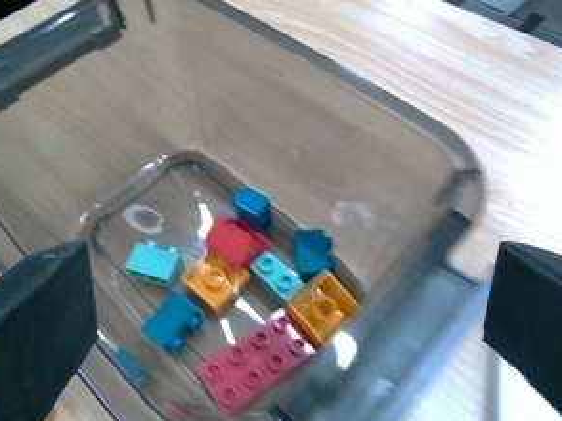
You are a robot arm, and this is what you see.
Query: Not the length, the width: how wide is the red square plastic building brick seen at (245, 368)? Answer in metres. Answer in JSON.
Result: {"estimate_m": 0.032}
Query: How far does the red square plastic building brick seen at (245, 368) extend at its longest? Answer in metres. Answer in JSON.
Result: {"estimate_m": 0.060}
